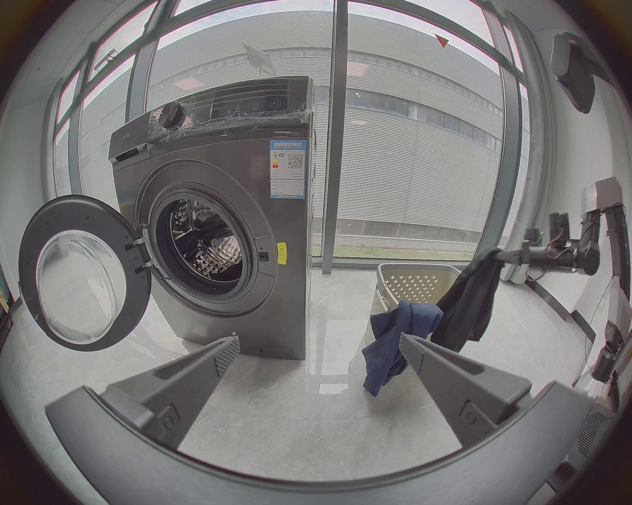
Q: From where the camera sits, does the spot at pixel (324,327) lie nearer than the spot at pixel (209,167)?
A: No
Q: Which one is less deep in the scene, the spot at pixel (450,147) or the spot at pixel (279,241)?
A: The spot at pixel (279,241)
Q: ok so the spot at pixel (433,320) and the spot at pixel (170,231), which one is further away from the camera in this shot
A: The spot at pixel (170,231)
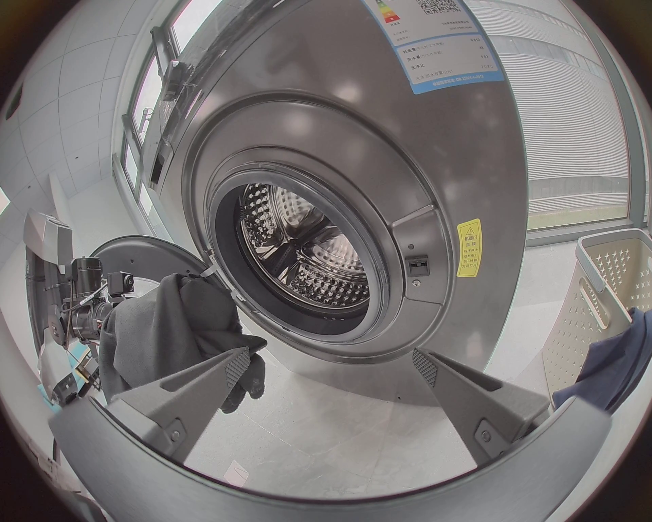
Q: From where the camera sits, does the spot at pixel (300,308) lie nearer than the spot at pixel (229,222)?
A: No
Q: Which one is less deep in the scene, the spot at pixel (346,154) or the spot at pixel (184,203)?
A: The spot at pixel (346,154)
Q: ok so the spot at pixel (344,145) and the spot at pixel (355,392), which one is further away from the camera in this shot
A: The spot at pixel (355,392)
